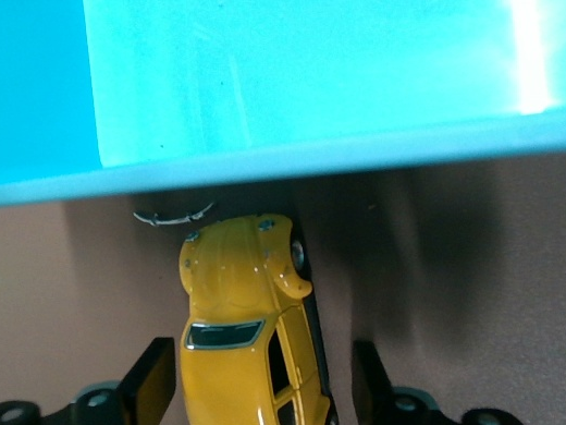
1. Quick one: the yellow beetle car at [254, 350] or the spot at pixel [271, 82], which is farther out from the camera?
spot at pixel [271, 82]
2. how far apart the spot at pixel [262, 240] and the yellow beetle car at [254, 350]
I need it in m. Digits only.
0.037
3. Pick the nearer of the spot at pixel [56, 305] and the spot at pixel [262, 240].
spot at pixel [262, 240]
